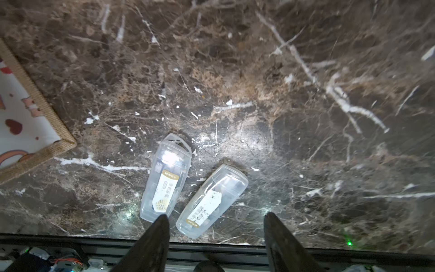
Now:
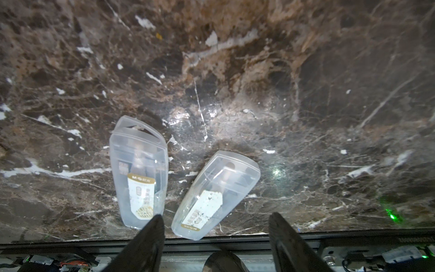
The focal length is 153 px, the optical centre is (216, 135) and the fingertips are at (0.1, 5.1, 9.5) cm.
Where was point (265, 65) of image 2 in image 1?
[255, 118]
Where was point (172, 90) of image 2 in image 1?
[203, 123]
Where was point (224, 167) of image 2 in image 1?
[226, 174]
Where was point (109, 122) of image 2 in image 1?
[158, 135]
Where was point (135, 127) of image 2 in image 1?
[173, 141]
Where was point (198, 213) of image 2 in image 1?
[201, 209]
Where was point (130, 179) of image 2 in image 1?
[162, 174]
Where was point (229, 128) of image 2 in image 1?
[231, 150]
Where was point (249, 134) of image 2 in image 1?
[243, 156]
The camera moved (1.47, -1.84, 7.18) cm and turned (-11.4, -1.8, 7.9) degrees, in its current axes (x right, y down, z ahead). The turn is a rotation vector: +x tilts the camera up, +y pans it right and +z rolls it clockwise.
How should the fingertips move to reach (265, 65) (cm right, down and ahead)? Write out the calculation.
Same point in image 1: (255, 118)
Lens distortion: small, but non-square pixels can throw off triangulation
Depth ≈ 8.9 cm
Right of the camera ≈ 2.8 cm
Down from the camera ≈ -3.8 cm
From the fingertips = (right, down, depth) − fingertips = (2.8, -3.8, 8.9) − (0.1, 5.1, 9.5) = (2.7, -8.9, -0.6) cm
If I closed now, would that point be between the fingertips? no
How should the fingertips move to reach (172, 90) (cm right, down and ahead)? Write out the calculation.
Same point in image 1: (203, 123)
Lens distortion: small
Corrected for the turn = (203, 123) rotated by (11.4, 1.8, -7.9) degrees = (204, 93)
Parallax in x = 204 − 172 = 32 px
Pixels from centre = 204 − 216 = -12 px
Depth = (focal length × move right − pixels from centre × move ahead) ÷ parallax = (153 × 1.47 − (-12) × 7.18) ÷ 32 = (224.91 − (-86.16)) ÷ 32 = 311.07 ÷ 32 = 9.7 cm
Right of the camera ≈ -2.8 cm
Down from the camera ≈ -2.6 cm
From the fingertips = (right, down, depth) − fingertips = (-2.8, -2.6, 9.7) − (0.1, 5.1, 9.5) = (-2.9, -7.7, 0.2) cm
If I closed now, would that point be between the fingertips? no
